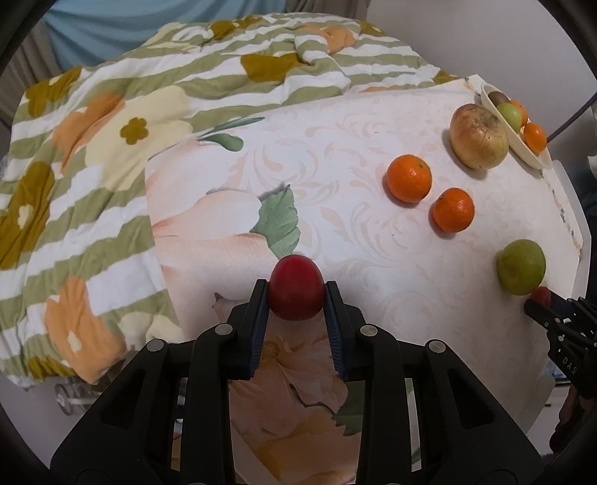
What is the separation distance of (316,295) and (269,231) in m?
0.059

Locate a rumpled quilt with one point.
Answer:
[93,168]

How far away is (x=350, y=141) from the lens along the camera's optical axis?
18.8cm

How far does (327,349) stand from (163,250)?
0.123 m

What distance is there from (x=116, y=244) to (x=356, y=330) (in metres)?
0.409

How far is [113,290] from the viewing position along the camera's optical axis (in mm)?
284

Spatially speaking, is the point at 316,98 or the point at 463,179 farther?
the point at 316,98

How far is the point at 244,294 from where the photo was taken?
13.4cm

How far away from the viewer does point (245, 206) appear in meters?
0.156

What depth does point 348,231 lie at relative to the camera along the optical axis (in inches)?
6.14

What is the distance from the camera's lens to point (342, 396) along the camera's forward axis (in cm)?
11.4

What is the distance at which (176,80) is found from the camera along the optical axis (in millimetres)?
457

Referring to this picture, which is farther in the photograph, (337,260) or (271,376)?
(337,260)

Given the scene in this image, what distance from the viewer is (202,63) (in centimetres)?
46.7

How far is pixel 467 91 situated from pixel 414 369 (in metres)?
0.484

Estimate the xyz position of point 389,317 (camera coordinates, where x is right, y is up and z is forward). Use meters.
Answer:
(0.061, -0.059, 0.135)

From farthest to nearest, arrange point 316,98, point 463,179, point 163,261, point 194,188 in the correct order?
point 316,98, point 463,179, point 194,188, point 163,261

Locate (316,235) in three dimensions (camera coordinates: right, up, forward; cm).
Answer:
(1.3, -0.4, 15.3)
